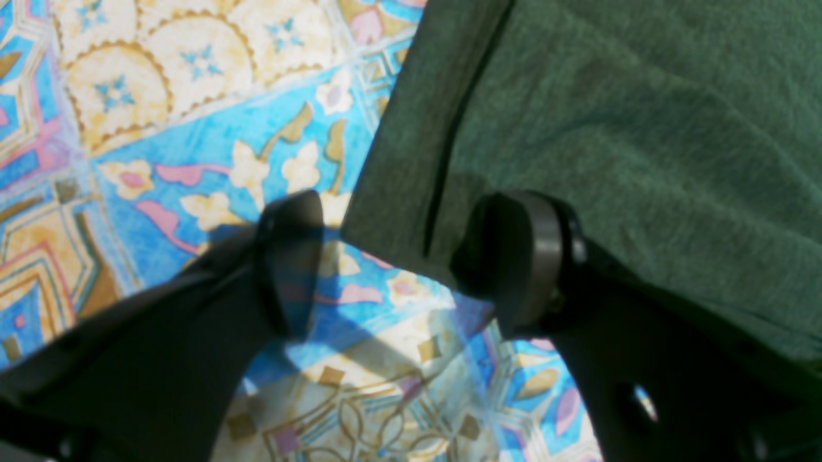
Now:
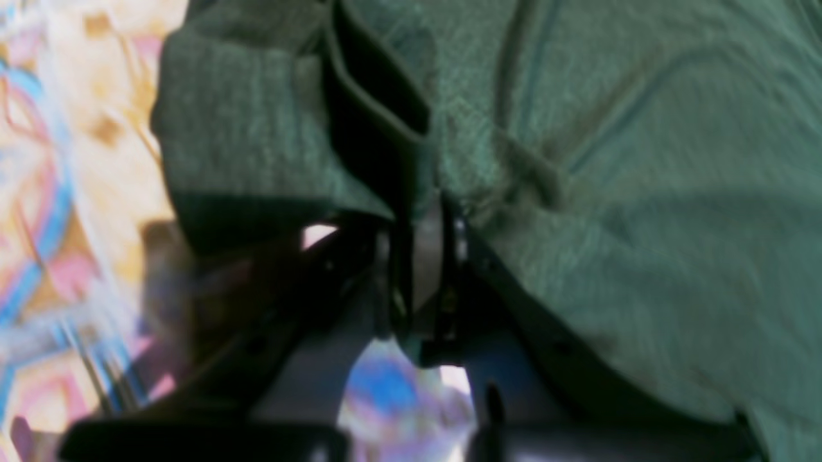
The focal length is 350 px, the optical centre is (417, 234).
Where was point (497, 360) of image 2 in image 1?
on the gripper
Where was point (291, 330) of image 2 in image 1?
on the gripper
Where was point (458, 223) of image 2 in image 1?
moved
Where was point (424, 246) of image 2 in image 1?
moved
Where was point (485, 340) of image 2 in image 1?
on the gripper
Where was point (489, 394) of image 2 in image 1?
on the gripper
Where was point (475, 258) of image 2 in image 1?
on the gripper
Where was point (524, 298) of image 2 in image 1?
on the gripper
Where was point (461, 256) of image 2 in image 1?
on the gripper
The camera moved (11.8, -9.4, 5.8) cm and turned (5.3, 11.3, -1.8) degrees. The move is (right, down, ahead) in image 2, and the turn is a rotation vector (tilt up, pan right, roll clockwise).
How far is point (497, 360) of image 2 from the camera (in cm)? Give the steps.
Same point in image 1: it moves with the camera, so can't triangulate
Depth by eye ≈ 7.5 cm
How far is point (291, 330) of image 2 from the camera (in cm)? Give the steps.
Same point in image 1: it moves with the camera, so can't triangulate
Depth by eye ≈ 6.5 cm
